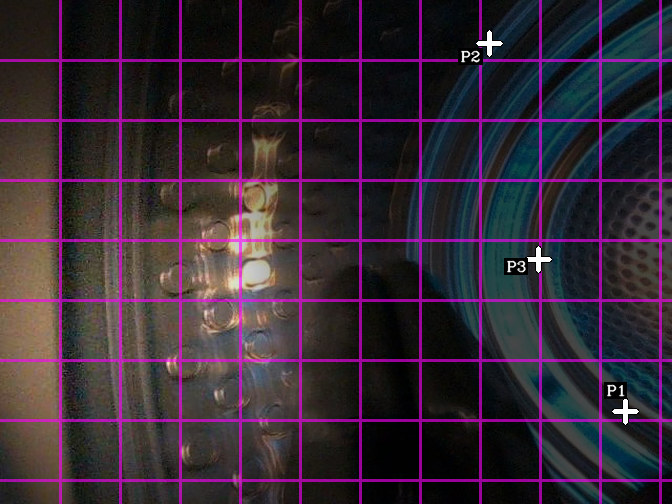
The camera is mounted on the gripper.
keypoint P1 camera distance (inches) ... 16.9
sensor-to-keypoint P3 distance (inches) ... 19.3
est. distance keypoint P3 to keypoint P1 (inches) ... 6.8
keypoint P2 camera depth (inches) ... 16.3
